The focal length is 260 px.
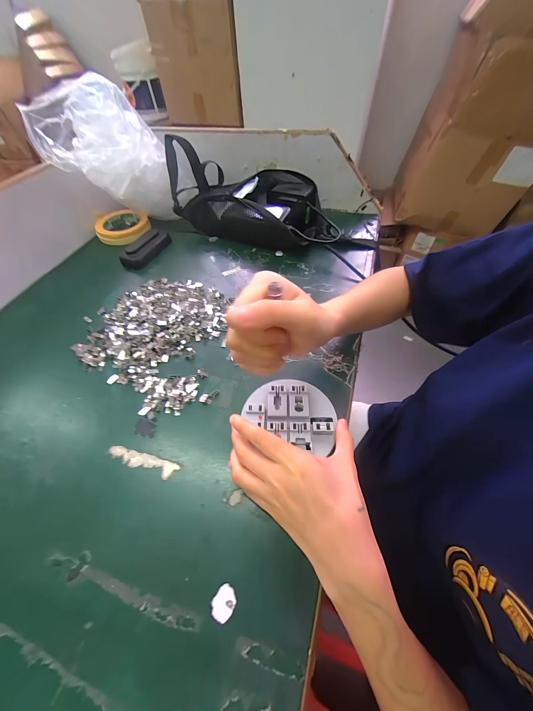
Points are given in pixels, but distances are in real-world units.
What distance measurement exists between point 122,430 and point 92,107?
511 millimetres

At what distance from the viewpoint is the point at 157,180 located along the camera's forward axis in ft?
1.588

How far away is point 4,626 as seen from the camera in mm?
204

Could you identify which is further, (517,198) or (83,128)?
(517,198)

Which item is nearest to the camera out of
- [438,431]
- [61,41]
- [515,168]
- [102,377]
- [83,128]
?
[438,431]

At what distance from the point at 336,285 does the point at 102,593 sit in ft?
1.495

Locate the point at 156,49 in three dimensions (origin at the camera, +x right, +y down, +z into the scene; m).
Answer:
(-0.465, -1.296, 1.090)

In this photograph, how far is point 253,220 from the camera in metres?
0.461

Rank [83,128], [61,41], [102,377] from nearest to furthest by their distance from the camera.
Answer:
[102,377] → [83,128] → [61,41]

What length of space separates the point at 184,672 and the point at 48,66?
2515 millimetres

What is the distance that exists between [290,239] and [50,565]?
20.06 inches

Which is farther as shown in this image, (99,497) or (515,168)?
(515,168)

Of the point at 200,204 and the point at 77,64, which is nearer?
the point at 200,204

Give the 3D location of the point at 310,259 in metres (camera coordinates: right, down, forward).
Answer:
(0.080, -0.174, 0.469)

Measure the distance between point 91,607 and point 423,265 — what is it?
1.500 ft

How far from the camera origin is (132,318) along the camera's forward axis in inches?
15.19

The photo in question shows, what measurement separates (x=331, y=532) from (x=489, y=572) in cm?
10.5

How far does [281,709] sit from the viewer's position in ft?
0.568

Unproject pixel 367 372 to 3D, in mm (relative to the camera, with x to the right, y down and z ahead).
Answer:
(316, 52, 804)

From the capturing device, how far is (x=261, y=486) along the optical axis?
0.727ft

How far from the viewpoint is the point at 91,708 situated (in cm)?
17.7

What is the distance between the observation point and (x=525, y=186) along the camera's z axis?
103.4 cm

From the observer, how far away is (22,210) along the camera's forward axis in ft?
1.984
